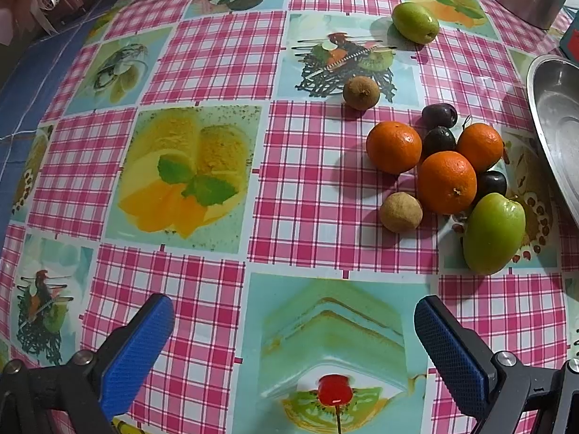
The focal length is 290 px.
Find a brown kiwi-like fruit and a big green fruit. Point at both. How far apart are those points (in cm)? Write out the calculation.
Brown kiwi-like fruit: pixel (401, 211), depth ≈ 16.0 cm
Big green fruit: pixel (493, 233), depth ≈ 13.6 cm
Offset in the image plane ≈ 5.3 cm
Depth offset = 16.0 - 13.6 = 2.4 cm
Straight-line distance = sqrt(offset in the image plane^2 + depth offset^2) = sqrt(5.3^2 + 2.4^2) = 5.8 cm
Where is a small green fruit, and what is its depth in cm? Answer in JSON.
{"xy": [415, 22], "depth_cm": 19.9}
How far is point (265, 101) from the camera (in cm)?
21.5
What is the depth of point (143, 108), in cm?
22.4
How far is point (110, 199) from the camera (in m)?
0.20
